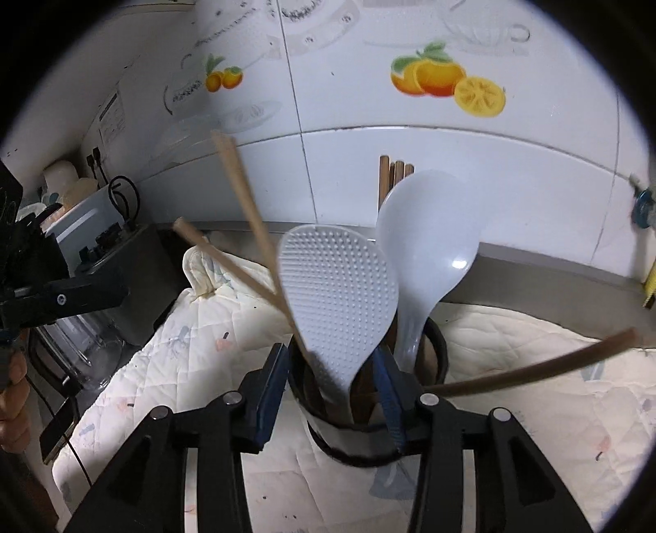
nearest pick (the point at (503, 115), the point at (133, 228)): the point at (503, 115)
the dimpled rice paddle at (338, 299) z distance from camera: 13.0 centimetres
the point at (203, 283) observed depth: 37.3 centimetres
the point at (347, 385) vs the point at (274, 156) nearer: the point at (347, 385)
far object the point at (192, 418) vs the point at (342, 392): the point at (342, 392)
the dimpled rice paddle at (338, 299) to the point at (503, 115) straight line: 20.4 centimetres
